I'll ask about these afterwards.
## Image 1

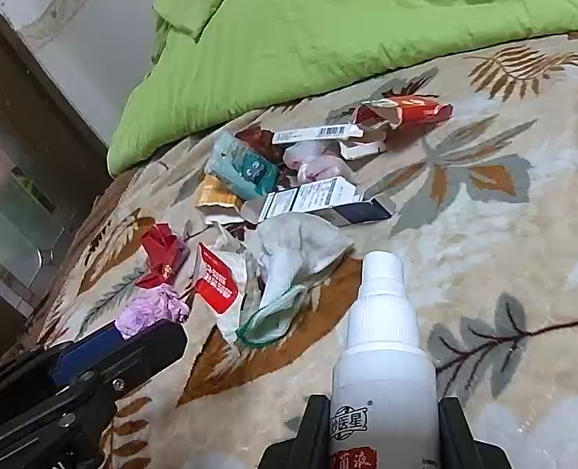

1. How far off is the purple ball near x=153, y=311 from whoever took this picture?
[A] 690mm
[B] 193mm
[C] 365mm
B
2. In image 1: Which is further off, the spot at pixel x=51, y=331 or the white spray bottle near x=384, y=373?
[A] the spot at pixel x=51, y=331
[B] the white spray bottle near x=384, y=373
A
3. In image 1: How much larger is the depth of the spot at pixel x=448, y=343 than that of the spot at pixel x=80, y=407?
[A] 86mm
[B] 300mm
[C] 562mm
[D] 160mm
A
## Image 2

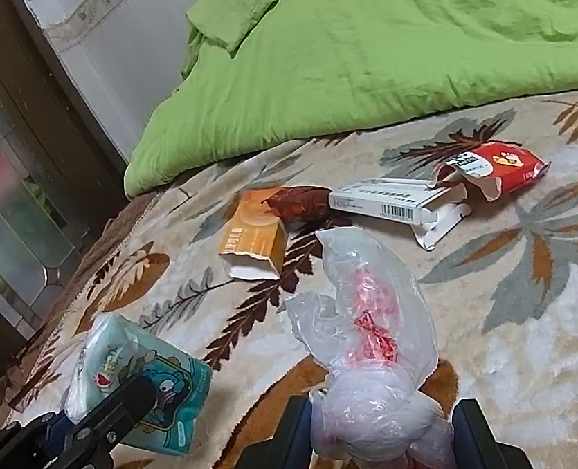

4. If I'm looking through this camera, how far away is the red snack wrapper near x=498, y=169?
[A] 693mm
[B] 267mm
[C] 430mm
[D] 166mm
B
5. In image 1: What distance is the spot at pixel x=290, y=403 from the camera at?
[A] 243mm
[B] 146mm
A
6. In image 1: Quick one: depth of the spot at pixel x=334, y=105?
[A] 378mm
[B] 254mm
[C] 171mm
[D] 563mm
D
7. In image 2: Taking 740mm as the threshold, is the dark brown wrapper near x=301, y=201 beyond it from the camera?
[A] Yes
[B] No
B
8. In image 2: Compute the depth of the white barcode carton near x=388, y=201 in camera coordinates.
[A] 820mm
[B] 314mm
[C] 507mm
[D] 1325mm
B
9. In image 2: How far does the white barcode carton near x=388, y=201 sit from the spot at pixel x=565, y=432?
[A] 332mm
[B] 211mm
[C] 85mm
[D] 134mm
B
